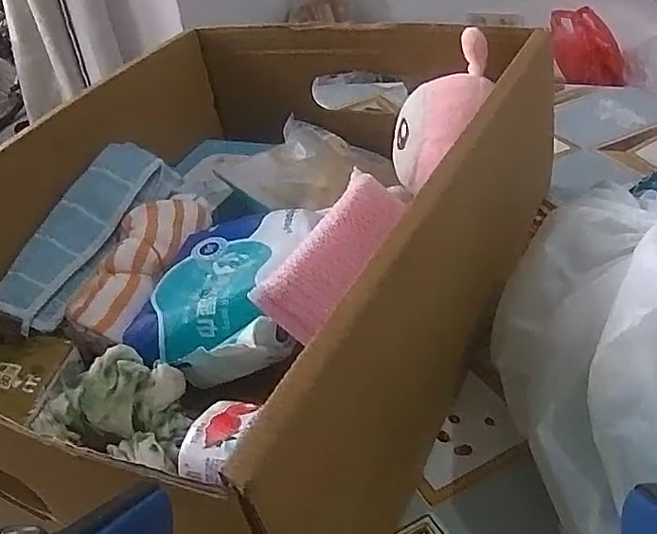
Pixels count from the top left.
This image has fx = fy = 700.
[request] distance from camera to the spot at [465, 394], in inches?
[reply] 14.0
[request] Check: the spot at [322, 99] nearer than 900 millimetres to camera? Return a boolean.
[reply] True
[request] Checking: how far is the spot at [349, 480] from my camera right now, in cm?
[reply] 23.3
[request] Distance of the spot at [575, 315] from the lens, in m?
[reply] 0.268
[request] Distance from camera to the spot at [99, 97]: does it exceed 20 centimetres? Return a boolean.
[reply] True
